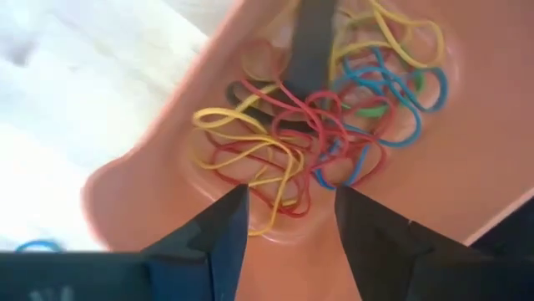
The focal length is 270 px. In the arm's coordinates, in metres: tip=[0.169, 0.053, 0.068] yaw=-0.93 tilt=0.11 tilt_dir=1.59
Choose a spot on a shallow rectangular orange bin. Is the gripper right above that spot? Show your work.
Shallow rectangular orange bin: pixel (451, 179)
Where the gripper would land: (293, 150)
Error right in the image ≈ 0.081 m
Error up in the image ≈ -0.005 m
Image right, in the arm's axes = (cos(yaw), sin(yaw)) = (cos(-0.93), sin(-0.93)) = (0.598, -0.802)
Image up, in the arm's axes = (-sin(yaw), cos(yaw)) = (0.802, 0.598)
Move = error right · image right + error up · image up = 0.081 · (0.598, -0.802) + (-0.005) · (0.802, 0.598) = (0.044, -0.068) m
Goal = tip + move = (0.169, 0.053) + (0.044, -0.068) = (0.213, -0.015) m
Distance to move = √(0.044² + (-0.068)²) = 0.081 m
Lined up (within 0.02 m)? 0.081 ≥ 0.02, so no
